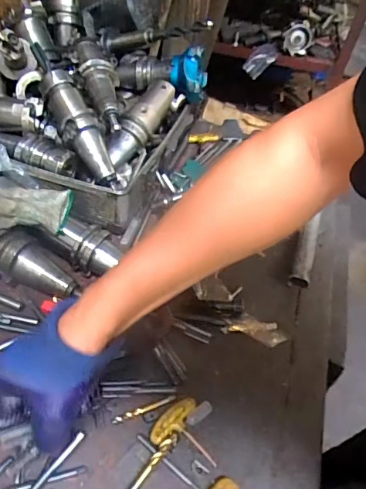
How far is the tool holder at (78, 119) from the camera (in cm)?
58.9
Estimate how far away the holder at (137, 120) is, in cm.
63.6
